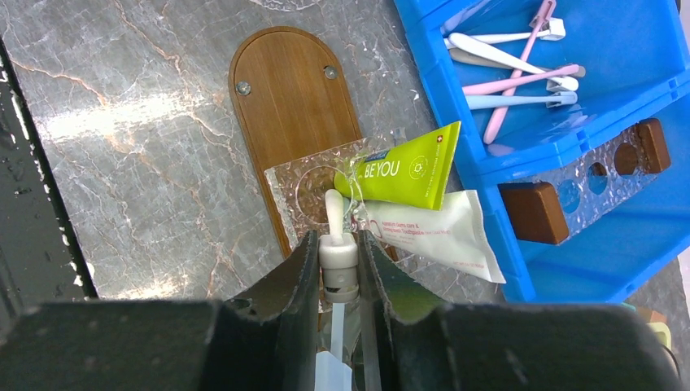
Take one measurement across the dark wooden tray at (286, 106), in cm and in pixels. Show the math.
Actual size ≈ 10.1 cm
Edge pixels: (248, 151), (356, 115)
Apparent size = sqrt((356 - 248)^2 + (151 - 115)^2) = 114 px
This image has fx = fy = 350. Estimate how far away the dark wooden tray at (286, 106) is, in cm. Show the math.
Distance from the camera = focal length * actual size / apparent size = 350 * 10.1 / 114 = 31.0 cm
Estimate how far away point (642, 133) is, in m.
0.380
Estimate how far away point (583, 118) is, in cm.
33.0
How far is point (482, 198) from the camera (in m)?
0.345
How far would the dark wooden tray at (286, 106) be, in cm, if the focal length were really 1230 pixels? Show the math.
Distance from the camera = focal length * actual size / apparent size = 1230 * 10.1 / 114 = 109.0 cm
